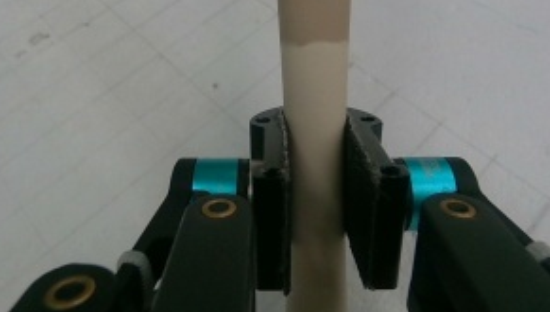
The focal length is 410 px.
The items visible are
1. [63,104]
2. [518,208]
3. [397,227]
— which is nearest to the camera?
[397,227]

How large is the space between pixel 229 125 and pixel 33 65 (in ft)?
0.289

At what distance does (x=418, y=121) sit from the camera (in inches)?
5.55

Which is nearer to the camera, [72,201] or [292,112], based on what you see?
[292,112]

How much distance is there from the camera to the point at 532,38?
6.10 inches

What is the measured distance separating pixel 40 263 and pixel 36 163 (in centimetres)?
3.6

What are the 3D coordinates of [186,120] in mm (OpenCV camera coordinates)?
(-32, -13, 147)

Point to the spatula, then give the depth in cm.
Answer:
[314, 44], 7.5 cm

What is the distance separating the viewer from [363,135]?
3.36 inches

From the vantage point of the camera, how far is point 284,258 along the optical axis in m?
0.078

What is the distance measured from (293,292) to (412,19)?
4.81 inches

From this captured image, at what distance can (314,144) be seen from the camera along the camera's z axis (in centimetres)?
8.8

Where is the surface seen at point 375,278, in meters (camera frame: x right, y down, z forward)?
(0.019, 0.023, 0.080)

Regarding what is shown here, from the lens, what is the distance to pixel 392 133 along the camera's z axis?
0.457ft

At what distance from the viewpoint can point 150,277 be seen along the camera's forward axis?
6.7cm

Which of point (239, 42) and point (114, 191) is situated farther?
point (239, 42)

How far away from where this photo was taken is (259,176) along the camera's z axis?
75 millimetres

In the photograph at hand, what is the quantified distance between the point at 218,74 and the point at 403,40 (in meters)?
0.073
